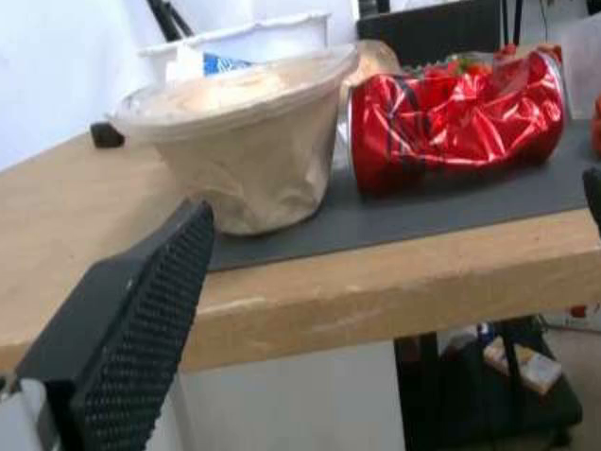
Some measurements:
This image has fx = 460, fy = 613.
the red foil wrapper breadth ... 6.3 centimetres
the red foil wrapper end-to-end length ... 12.9 centimetres
